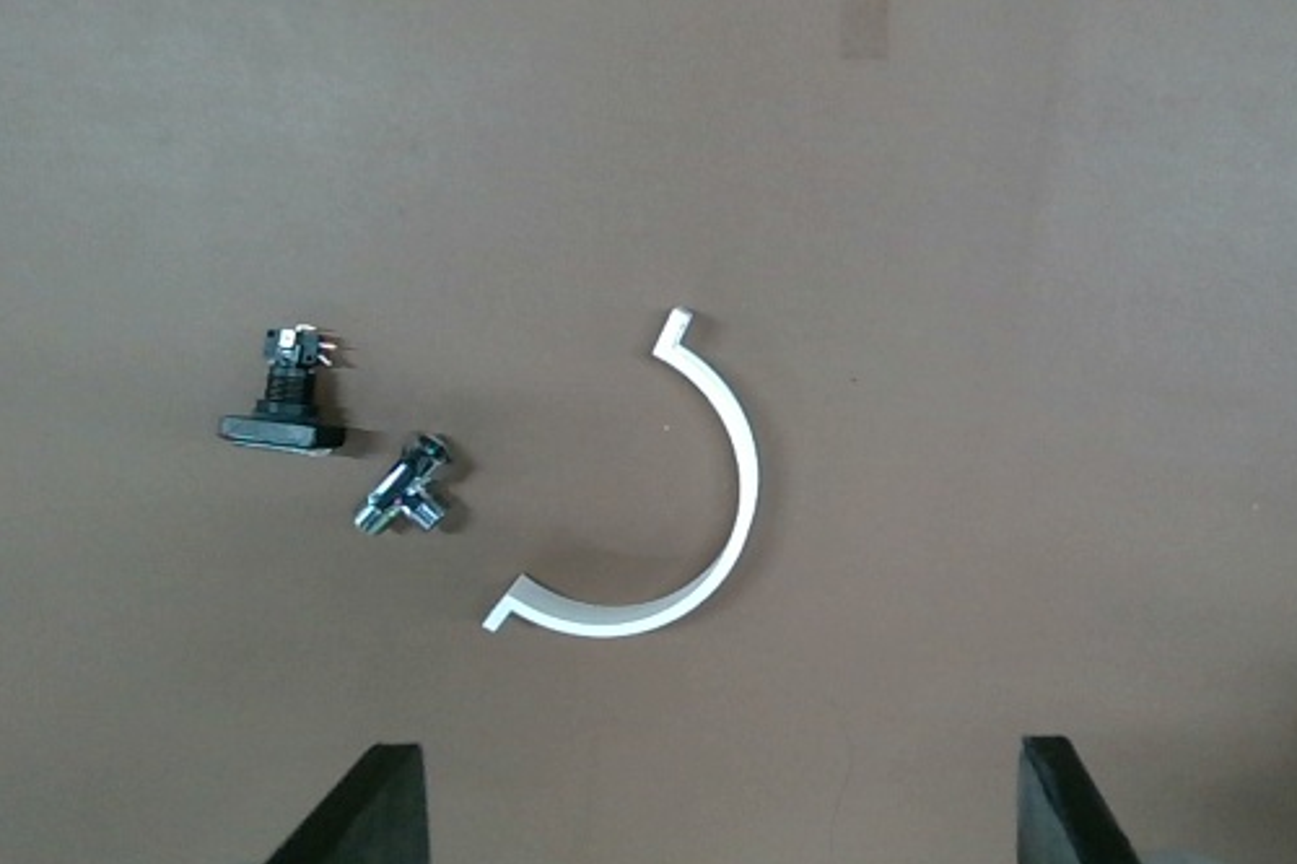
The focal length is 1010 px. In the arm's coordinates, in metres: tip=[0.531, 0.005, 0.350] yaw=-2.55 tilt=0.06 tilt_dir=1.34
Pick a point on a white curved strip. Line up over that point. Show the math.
White curved strip: at (566, 616)
Going straight down, the gripper lands at: (802, 414)
Offset right in the picture ≈ -0.124 m
Offset up in the picture ≈ -0.101 m
Picture right, in the arm's axes = (cos(yaw), sin(yaw)) = (cos(-2.55), sin(-2.55)) = (-0.830, -0.558)
Picture up, in the arm's axes = (-sin(yaw), cos(yaw)) = (0.558, -0.830)
Move = offset right × picture right + offset up × picture up = -0.124 × (-0.830, -0.558) + (-0.101) × (0.558, -0.830) = (0.047, 0.153) m
Target = tip + move = (0.531, 0.005) + (0.047, 0.153) = (0.578, 0.158) m
Length of the move = √(0.047² + 0.153²) = 0.160 m
Lined up before the move (within 0.02 m)? 0.160 ≥ 0.02, so no
